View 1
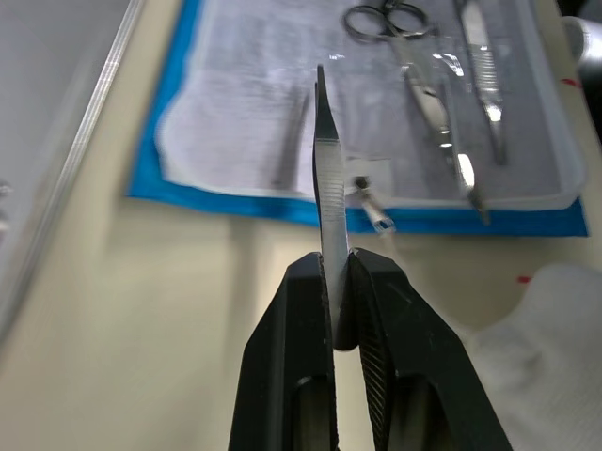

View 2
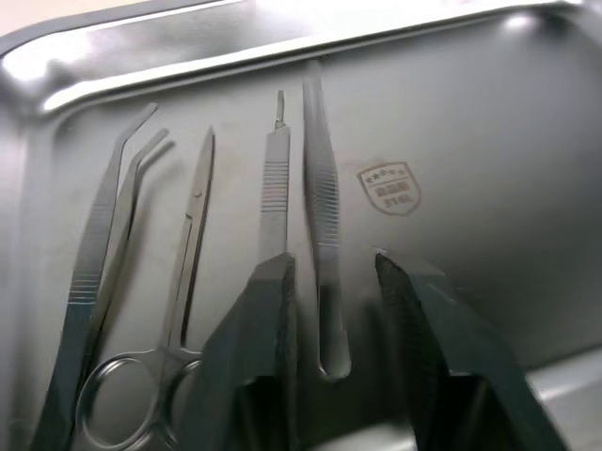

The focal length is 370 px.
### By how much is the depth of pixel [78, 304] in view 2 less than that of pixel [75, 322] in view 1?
1.6 inches

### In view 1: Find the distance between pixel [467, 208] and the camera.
6.3 inches

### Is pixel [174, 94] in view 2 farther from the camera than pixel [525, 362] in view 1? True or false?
true

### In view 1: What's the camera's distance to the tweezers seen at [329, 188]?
4.2 inches

